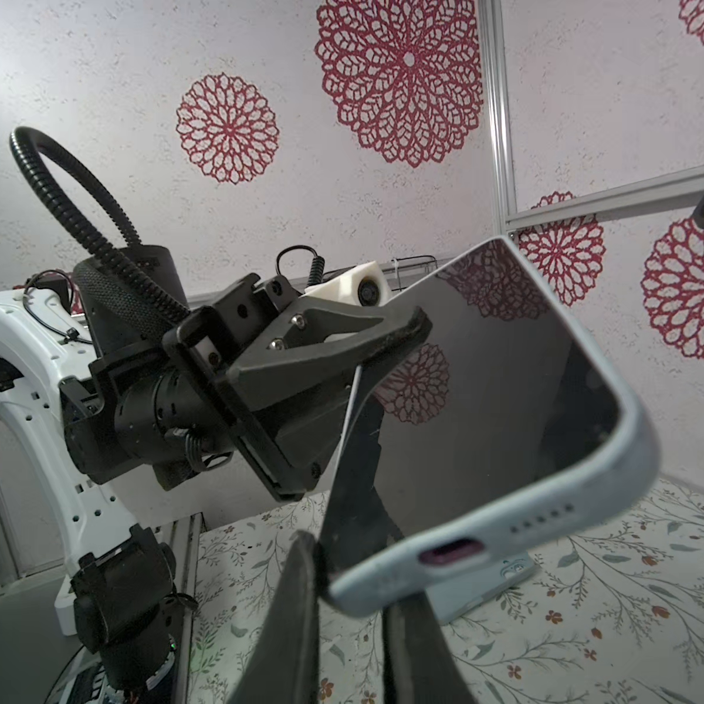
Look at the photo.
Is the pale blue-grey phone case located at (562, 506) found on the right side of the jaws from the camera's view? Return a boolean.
true

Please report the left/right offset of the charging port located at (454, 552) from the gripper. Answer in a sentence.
The left/right gap between the gripper fingers and the charging port located at (454, 552) measures 1.8cm right.

